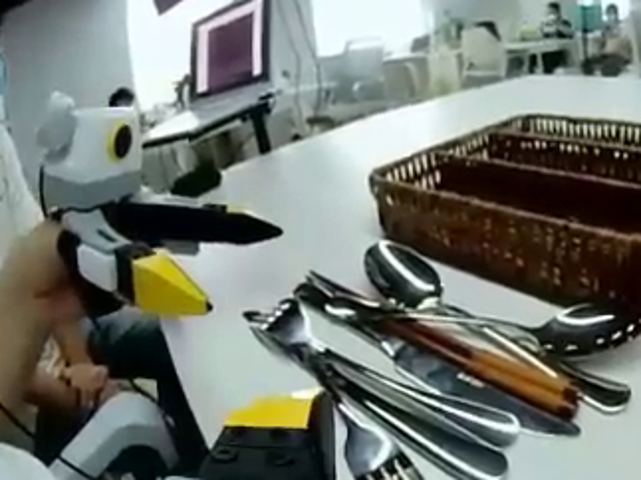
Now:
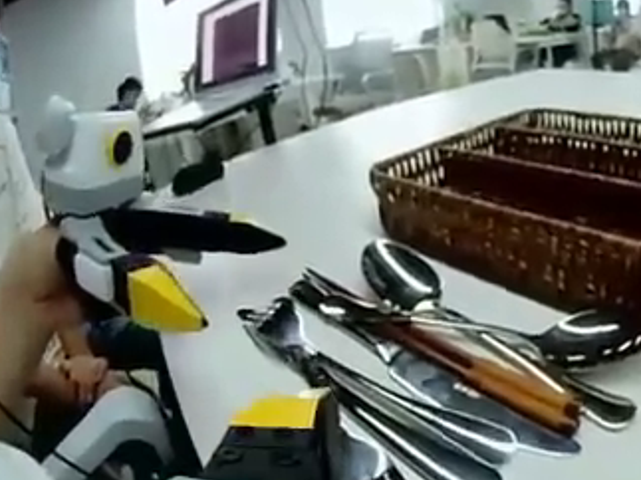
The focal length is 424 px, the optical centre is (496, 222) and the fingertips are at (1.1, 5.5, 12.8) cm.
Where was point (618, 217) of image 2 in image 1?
[610, 216]
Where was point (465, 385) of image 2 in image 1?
[468, 375]
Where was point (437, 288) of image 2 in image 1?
[438, 286]
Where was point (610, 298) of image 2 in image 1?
[603, 292]
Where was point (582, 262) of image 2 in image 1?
[576, 258]
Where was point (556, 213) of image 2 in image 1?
[551, 212]
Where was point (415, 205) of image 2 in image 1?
[414, 207]
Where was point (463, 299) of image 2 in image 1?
[464, 296]
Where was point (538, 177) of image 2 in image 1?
[533, 179]
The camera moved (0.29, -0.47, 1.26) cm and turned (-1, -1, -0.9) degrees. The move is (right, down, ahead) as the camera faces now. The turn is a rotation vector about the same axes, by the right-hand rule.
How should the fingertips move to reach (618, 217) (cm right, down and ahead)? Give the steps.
In image 1: (610, 216)
Lens distortion: small
Without the rotation = (610, 216) rotated by (1, 1, 0.9) degrees = (618, 210)
Shift in y = 210 - 217 = -7 px, too small to triangulate
Depth ≈ 29.2 cm
Right of the camera ≈ 8.7 cm
Down from the camera ≈ -0.3 cm
From the fingertips = (right, down, depth) - fingertips = (8.7, -0.3, 29.2) - (1.1, 5.5, 12.8) = (7.6, -5.8, 16.4) cm
Between the fingers? no
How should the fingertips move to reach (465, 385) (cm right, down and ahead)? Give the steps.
In image 1: (468, 375)
Lens distortion: small
Without the rotation = (468, 375) rotated by (1, 1, 0.9) degrees = (473, 366)
Shift in y = 366 - 385 = -19 px
Pixels from centre = 366 - 222 = 144 px
Depth = (focal length * move down - pixels from centre * move ahead) / shift = (424 * (-0.47) - 144 * 1.26) / (-19) = (-199.28 - 181.44) / (-19) = -380.72 / (-19) = 20.0 cm
Right of the camera ≈ -1.5 cm
Down from the camera ≈ 8.2 cm
From the fingertips = (right, down, depth) - fingertips = (-1.5, 8.2, 20.0) - (1.1, 5.5, 12.8) = (-2.6, 2.7, 7.2) cm
Between the fingers? no
